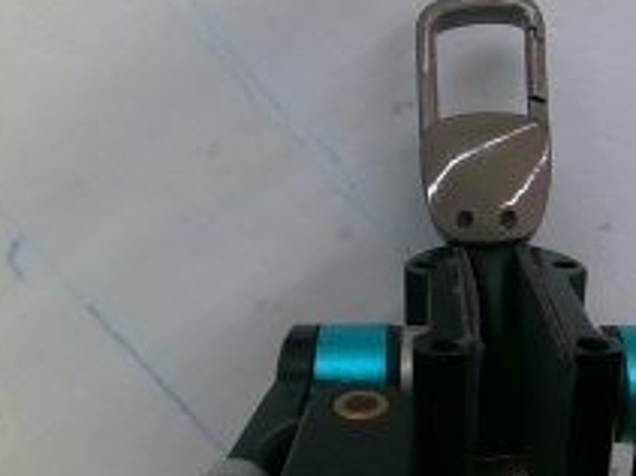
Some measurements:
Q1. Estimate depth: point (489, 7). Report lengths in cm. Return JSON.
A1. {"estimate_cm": 9.2}

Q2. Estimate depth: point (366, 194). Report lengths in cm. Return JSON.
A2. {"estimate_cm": 12.3}

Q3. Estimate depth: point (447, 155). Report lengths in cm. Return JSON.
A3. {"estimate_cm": 8.7}

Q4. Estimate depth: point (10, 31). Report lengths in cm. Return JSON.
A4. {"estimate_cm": 13.9}

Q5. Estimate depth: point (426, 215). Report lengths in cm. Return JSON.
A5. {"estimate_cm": 12.1}

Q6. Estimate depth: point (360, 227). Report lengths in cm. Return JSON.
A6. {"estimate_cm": 12.3}

